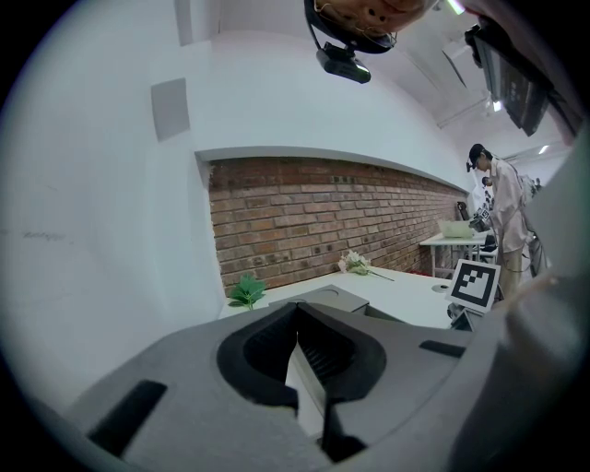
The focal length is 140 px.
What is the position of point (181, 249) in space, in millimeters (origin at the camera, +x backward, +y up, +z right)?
(-387, -49, -382)

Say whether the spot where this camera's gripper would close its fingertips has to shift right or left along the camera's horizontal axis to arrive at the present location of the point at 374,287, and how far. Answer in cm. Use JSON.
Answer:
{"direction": "right", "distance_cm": 31.1}

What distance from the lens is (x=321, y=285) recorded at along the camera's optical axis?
62.7 centimetres

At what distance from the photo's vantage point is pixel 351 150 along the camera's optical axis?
0.702m

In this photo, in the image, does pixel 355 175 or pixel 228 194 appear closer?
pixel 228 194

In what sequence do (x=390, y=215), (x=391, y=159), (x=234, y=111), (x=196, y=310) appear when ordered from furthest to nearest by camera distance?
1. (x=390, y=215)
2. (x=391, y=159)
3. (x=234, y=111)
4. (x=196, y=310)

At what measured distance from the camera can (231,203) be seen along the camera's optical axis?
0.641 m

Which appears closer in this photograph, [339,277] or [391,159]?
[339,277]

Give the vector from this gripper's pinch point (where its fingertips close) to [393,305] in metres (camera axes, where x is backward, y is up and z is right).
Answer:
(-0.236, -0.163, 0.291)

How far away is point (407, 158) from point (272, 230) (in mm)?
1270

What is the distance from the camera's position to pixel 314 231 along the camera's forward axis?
76.4 centimetres

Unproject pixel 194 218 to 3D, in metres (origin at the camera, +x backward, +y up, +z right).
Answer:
(-0.452, 0.060, -0.375)

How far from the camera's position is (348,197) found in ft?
2.791

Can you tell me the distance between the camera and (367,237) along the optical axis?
2.879ft

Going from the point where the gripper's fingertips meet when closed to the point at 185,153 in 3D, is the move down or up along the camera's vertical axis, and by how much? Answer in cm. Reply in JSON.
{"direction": "up", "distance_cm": 36.2}

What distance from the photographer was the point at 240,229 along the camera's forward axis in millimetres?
646

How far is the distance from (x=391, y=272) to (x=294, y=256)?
1.640ft

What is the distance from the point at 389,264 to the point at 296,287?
77.0cm

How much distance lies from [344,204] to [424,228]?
1107 millimetres

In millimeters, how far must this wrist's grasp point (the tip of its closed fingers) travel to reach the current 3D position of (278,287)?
615

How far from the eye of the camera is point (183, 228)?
0.395m

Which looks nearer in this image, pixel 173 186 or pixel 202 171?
pixel 173 186

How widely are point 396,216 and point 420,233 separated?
457 mm

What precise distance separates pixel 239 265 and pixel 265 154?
564mm

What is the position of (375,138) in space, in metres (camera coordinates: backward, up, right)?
(-0.786, 0.682, 0.567)

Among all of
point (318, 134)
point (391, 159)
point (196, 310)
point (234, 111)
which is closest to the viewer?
point (196, 310)

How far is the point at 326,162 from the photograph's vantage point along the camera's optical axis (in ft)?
2.696
